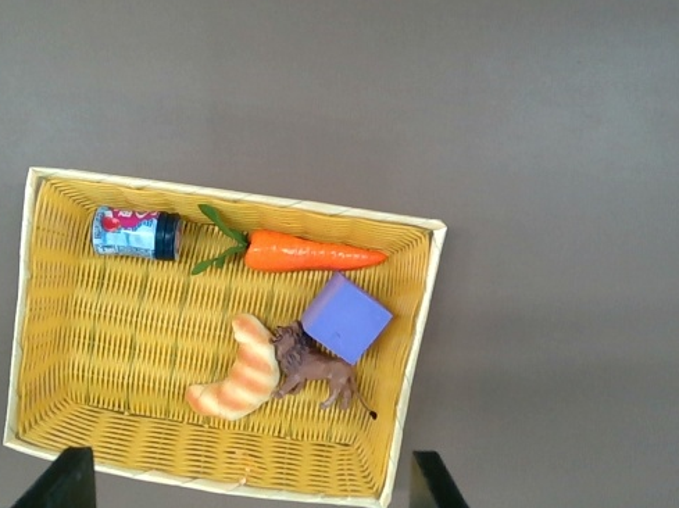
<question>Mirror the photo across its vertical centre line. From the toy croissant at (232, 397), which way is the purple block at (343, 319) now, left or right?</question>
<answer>left</answer>
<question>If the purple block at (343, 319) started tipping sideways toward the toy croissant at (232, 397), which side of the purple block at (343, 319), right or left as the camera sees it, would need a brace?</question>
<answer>left</answer>
